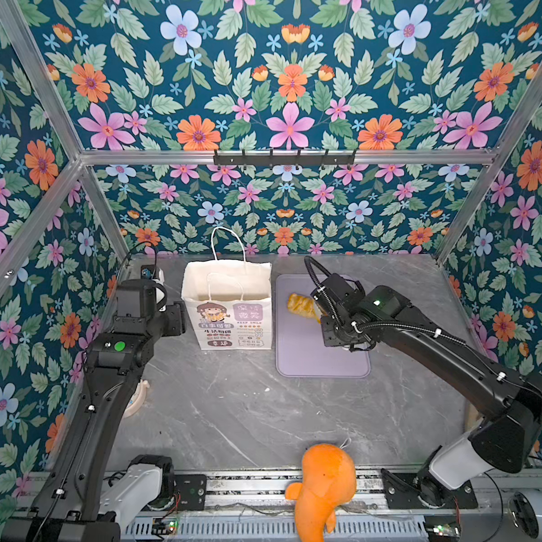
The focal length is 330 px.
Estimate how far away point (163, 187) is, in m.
1.047
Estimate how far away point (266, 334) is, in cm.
91.6
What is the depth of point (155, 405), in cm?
89.5
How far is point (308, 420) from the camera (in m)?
0.868
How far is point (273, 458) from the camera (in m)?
0.813
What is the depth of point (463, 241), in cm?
114.0
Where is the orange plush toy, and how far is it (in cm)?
(329, 473), 69.9 cm
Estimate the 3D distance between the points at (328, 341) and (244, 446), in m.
0.363
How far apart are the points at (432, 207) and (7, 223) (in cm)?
119.0
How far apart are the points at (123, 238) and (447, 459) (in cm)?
115.9
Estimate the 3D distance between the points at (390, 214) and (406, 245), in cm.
16.4
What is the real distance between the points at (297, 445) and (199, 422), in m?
0.259
